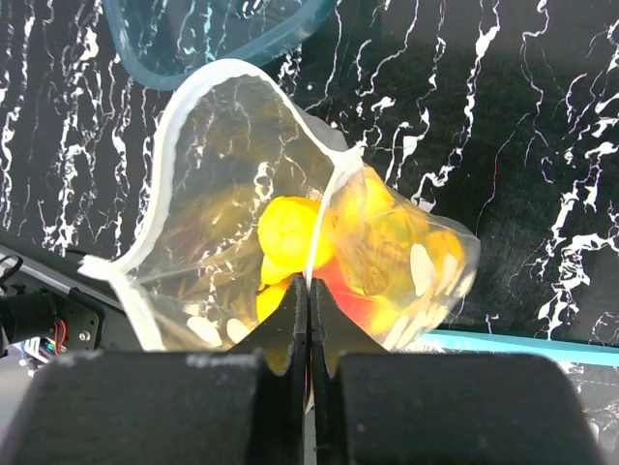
Q1. Estimate depth: the point at (252, 231). In meters, please. Leave out the unit.
A1. 0.249

Q2. Say the depth of the point at (463, 185). In meters, please. Leave out the unit.
A2. 0.348

Q3. Does the point at (562, 231) sit beyond the 0.55 meters mark from the camera? (Y/N)
A3. N.

